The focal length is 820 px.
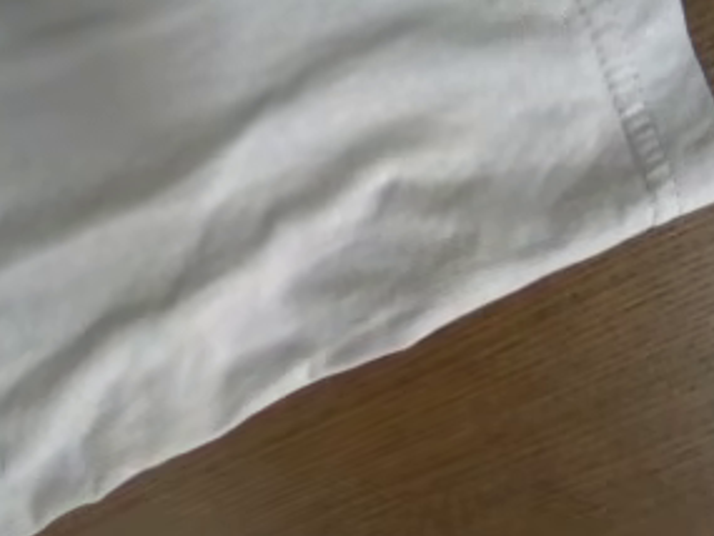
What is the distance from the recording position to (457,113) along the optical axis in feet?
0.655

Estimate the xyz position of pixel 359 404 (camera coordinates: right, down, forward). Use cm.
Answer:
(0.0, 3.8, 22.8)

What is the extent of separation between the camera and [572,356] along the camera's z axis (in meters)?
0.217

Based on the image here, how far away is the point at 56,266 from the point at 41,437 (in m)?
0.056

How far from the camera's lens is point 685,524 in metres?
0.230

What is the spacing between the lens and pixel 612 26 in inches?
7.49

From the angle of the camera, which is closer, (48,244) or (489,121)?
(489,121)

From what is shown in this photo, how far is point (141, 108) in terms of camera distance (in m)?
0.206

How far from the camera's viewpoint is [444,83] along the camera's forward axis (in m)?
0.197

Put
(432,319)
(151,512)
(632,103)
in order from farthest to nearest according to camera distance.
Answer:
(151,512) > (432,319) > (632,103)

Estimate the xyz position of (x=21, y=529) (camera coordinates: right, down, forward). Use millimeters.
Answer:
(-108, 84, 253)

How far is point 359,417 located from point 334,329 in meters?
0.027

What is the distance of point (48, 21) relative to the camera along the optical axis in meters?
0.201

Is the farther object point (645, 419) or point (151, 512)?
point (151, 512)

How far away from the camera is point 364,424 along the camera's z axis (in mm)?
230

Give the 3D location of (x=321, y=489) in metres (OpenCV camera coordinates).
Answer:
(-0.011, 0.065, 0.238)

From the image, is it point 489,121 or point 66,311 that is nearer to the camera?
point 489,121

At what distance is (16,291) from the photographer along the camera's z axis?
22.6 cm

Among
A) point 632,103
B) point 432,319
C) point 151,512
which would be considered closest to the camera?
point 632,103

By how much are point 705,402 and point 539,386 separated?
0.043 meters

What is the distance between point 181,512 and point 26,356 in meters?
0.066

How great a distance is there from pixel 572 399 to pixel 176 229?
0.380 feet

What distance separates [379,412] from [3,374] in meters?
0.111
